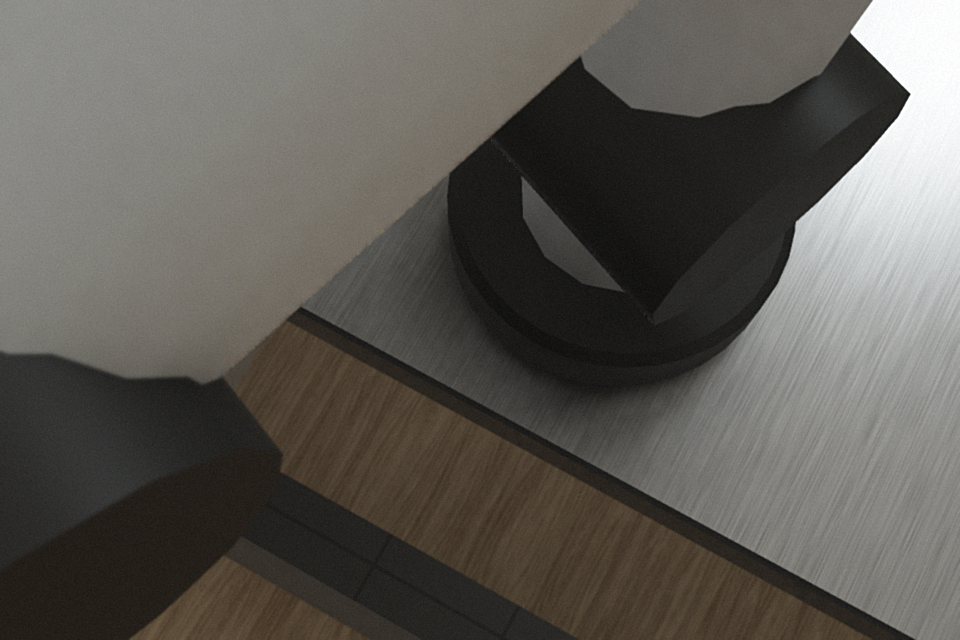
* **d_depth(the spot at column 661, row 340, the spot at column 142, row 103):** 0.26 m
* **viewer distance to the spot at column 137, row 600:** 0.24 m
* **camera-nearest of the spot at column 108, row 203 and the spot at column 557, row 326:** the spot at column 108, row 203
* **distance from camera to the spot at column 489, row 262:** 0.45 m
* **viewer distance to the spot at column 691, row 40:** 0.30 m
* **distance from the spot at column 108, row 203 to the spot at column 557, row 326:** 0.27 m
